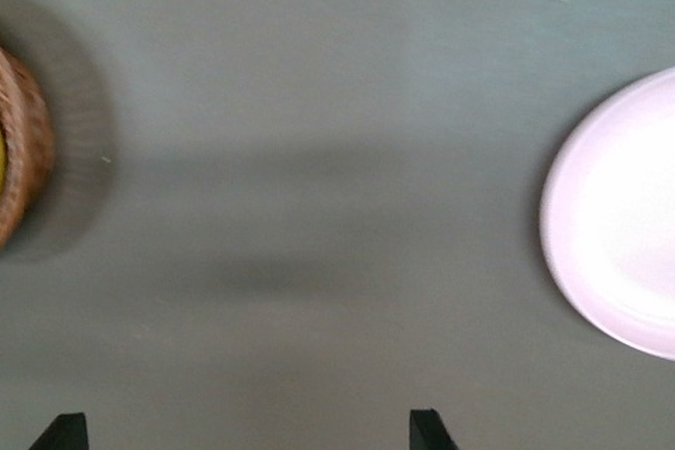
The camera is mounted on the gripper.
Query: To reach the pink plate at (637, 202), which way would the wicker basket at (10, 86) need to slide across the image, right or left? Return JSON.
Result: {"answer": "right"}
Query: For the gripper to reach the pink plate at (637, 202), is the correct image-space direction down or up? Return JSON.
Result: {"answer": "up"}
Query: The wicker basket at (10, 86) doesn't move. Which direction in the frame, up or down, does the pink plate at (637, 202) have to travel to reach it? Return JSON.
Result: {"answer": "up"}
